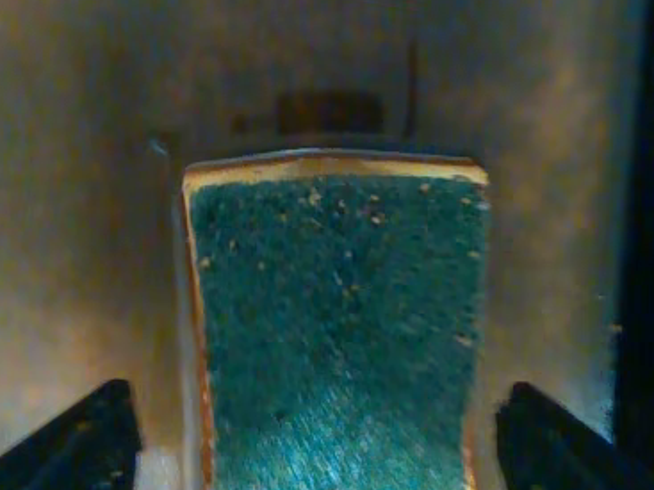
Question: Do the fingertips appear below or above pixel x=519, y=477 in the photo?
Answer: Above.

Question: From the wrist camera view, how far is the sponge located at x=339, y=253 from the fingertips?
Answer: About 28 millimeters.

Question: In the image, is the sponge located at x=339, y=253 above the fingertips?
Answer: Yes.

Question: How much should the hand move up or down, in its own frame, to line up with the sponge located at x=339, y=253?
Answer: Up by 27 millimeters.

